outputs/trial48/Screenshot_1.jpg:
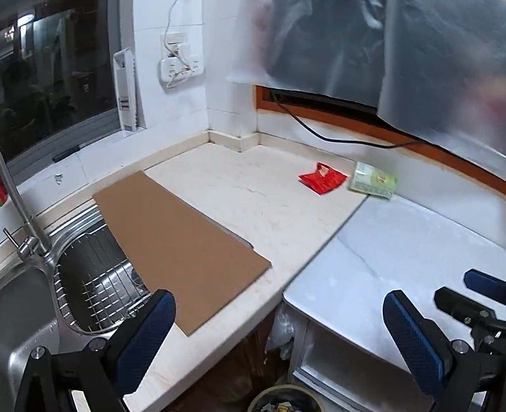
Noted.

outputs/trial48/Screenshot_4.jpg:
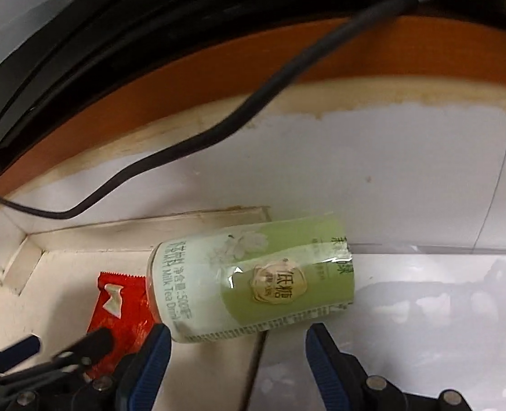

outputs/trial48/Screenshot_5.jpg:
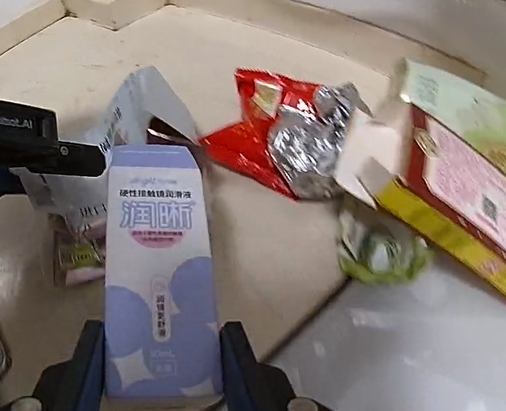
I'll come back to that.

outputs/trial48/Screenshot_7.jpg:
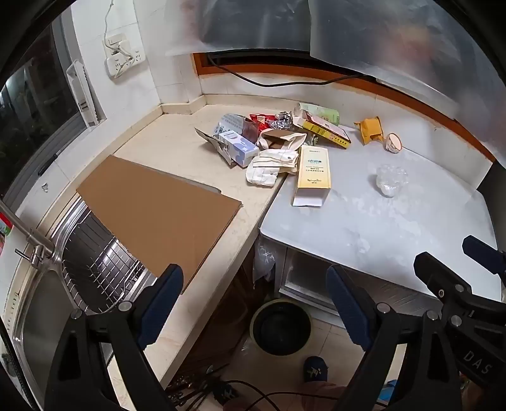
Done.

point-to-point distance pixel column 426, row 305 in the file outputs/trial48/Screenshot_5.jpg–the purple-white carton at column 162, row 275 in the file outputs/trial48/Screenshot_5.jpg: 14.3 cm
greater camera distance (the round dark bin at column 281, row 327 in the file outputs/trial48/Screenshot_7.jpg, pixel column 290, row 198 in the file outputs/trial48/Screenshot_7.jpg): The round dark bin at column 281, row 327 in the file outputs/trial48/Screenshot_7.jpg
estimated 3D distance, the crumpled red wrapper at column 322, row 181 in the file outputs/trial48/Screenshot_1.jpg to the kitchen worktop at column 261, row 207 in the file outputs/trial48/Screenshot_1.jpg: 15.9 cm
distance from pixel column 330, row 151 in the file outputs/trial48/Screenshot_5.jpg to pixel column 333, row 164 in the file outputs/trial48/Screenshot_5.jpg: 0.8 cm
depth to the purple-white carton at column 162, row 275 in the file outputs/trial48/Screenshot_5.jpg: 11.9 cm
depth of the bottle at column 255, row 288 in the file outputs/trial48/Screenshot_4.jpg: 12.5 cm
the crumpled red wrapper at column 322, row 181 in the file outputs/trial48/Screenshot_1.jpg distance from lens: 55.0 cm
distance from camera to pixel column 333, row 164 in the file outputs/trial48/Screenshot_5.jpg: 21.5 cm
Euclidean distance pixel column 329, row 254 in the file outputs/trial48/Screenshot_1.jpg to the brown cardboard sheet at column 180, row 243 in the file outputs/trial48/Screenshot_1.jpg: 25.3 cm
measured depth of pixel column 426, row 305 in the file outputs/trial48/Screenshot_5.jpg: 19.1 cm
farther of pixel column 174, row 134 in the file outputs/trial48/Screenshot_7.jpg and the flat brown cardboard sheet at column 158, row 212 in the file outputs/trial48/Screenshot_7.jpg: Pixel column 174, row 134 in the file outputs/trial48/Screenshot_7.jpg
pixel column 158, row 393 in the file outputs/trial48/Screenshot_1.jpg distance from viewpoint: 21.7 cm
